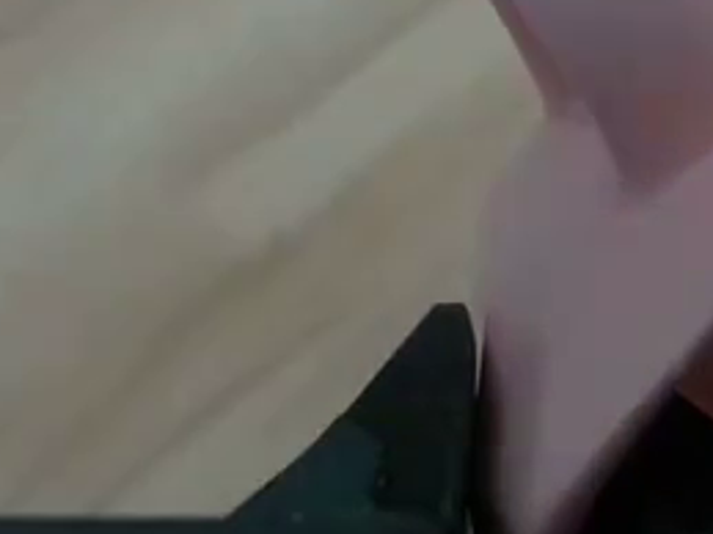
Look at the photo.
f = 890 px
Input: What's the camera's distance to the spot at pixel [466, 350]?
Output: 92 mm.
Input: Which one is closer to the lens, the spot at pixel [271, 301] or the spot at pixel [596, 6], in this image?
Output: The spot at pixel [596, 6].
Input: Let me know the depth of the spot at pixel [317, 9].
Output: 240 mm.
